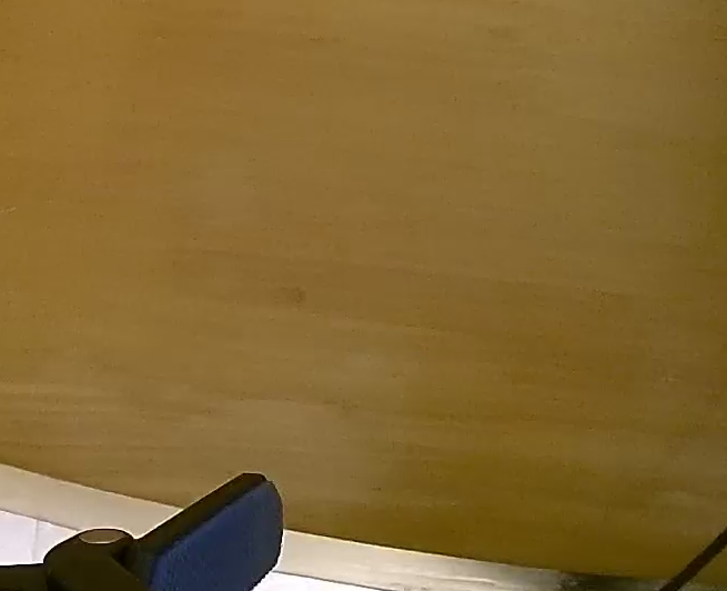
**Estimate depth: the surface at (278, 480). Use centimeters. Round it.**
31 cm

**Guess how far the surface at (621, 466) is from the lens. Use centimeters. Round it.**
29 cm

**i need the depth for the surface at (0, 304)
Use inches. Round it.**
13 in

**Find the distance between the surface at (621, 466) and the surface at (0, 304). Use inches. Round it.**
10 in

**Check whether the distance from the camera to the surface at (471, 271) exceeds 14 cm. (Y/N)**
Y

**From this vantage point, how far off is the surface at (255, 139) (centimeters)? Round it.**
31 cm

